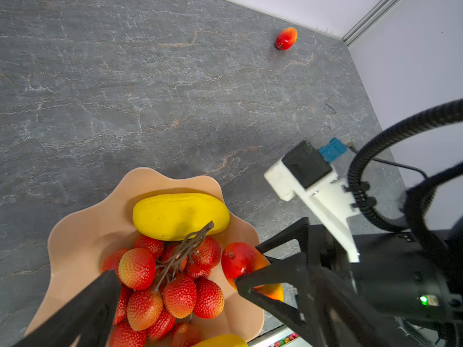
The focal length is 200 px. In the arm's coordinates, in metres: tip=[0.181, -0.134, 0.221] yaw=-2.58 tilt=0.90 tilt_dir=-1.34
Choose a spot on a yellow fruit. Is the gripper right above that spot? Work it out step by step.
Yellow fruit: at (168, 216)
Where the gripper would land: (158, 266)
Offset right in the image ≈ 0.005 m
Offset up in the image ≈ 0.051 m
Image right, in the arm's axes = (cos(yaw), sin(yaw)) = (cos(-2.58), sin(-2.58)) = (-0.846, -0.533)
Image up, in the arm's axes = (-sin(yaw), cos(yaw)) = (0.533, -0.846)
Move = offset right * image right + offset up * image up = 0.005 * (-0.846, -0.533) + 0.051 * (0.533, -0.846) = (0.023, -0.046) m
Goal = tip + move = (0.181, -0.134) + (0.023, -0.046) = (0.204, -0.180) m
Length of the move = sqrt(0.023^2 + (-0.046)^2) = 0.051 m
Lined up (within 0.02 m)? 0.051 >= 0.02, so no
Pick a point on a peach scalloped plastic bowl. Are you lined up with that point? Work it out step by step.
Peach scalloped plastic bowl: at (91, 233)
Where the gripper would land: (158, 266)
Offset right in the image ≈ -0.077 m
Offset up in the image ≈ 0.034 m
Image right, in the arm's axes = (cos(yaw), sin(yaw)) = (cos(-2.58), sin(-2.58)) = (-0.846, -0.533)
Image up, in the arm's axes = (-sin(yaw), cos(yaw)) = (0.533, -0.846)
Move = offset right * image right + offset up * image up = -0.077 * (-0.846, -0.533) + 0.034 * (0.533, -0.846) = (0.083, 0.012) m
Goal = tip + move = (0.181, -0.134) + (0.083, 0.012) = (0.264, -0.122) m
Length of the move = sqrt(0.083^2 + 0.012^2) = 0.084 m
Lined up (within 0.02 m)? 0.084 >= 0.02, so no
